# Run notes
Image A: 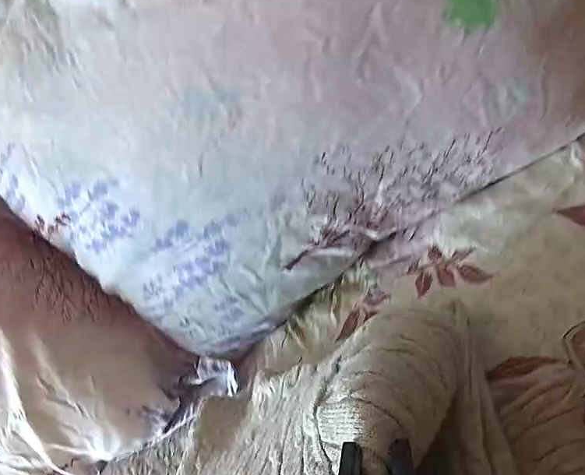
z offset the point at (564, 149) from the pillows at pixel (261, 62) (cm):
4.6
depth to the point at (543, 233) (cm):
20.7
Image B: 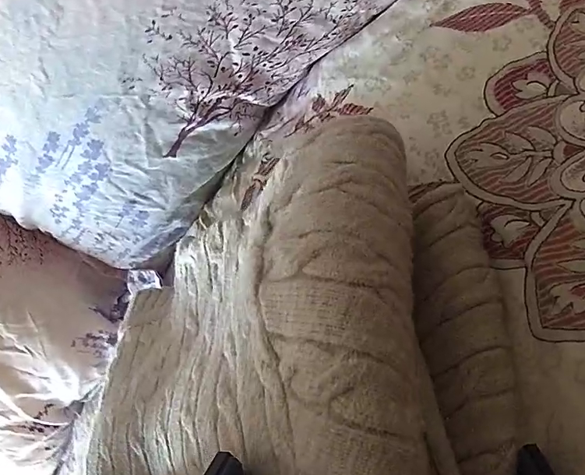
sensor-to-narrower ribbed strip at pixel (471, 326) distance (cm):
11.9
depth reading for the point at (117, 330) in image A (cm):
35.3
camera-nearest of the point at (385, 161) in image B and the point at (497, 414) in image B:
point at (497, 414) in image B
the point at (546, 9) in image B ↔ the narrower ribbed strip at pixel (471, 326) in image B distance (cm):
11.8
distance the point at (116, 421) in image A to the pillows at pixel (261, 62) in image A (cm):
30.8
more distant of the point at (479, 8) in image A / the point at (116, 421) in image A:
point at (116, 421) in image A
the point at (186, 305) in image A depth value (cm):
31.2
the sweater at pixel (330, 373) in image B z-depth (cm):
10.4
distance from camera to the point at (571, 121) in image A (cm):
20.4
